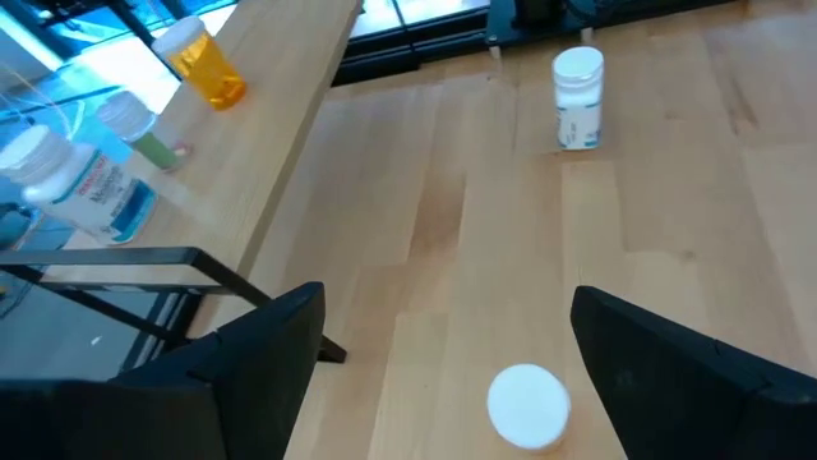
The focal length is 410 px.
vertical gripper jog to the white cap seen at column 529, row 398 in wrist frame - Down: 113 millimetres
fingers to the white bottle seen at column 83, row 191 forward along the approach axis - 174 millimetres
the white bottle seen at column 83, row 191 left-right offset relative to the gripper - Left: 235 millimetres
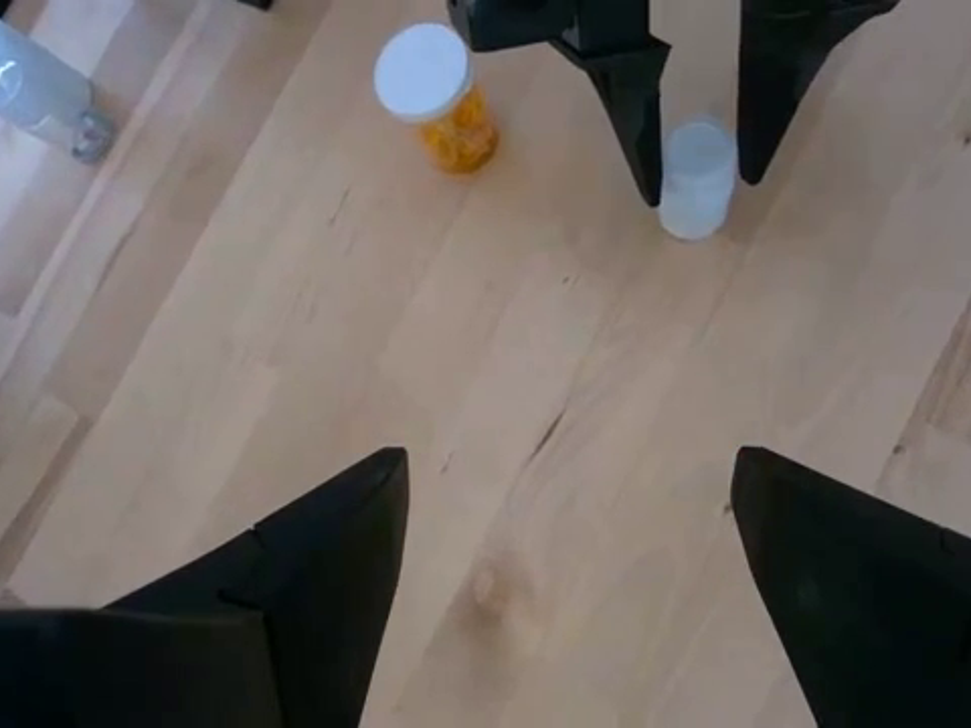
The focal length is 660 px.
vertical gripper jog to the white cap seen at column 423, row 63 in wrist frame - Up: 85 millimetres
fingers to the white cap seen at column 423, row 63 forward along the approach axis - 226 millimetres
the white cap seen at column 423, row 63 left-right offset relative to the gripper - Left: 49 millimetres
